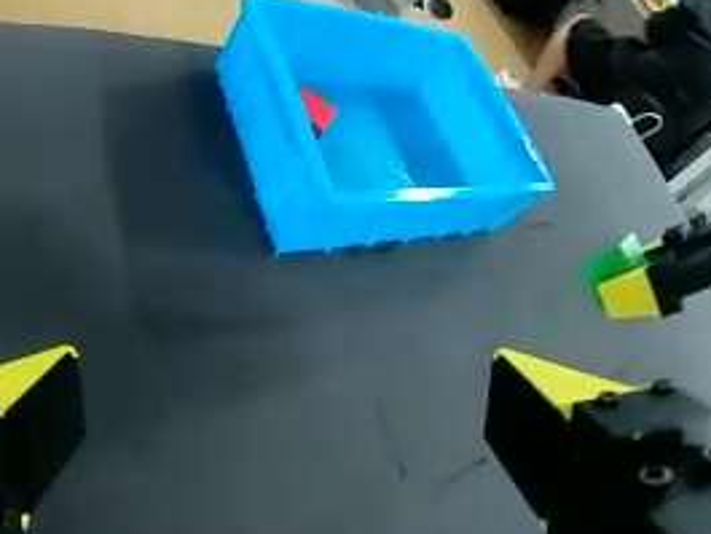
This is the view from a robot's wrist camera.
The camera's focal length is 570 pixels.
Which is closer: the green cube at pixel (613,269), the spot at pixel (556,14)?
Closer: the green cube at pixel (613,269)
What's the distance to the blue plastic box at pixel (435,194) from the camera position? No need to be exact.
About 333 mm from the camera.
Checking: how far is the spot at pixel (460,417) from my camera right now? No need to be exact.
Looks like 360 mm.
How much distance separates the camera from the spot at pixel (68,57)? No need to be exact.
Its depth is about 319 mm.
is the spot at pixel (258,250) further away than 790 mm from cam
no
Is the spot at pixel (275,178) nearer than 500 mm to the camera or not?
yes
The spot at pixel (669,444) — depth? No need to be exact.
Around 68 mm.
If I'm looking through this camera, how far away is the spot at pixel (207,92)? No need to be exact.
That's 373 mm.
